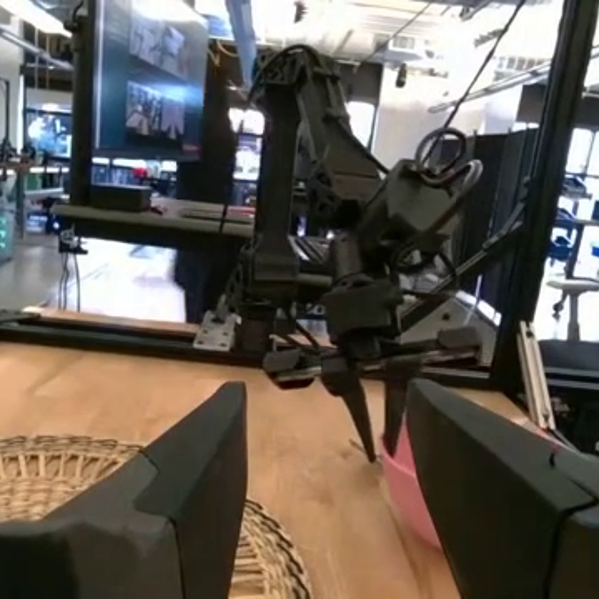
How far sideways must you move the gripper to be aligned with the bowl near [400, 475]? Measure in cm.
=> 9 cm right
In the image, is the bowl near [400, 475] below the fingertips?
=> yes
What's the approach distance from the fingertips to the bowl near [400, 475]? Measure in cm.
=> 25 cm
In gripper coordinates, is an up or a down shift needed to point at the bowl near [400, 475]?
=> down
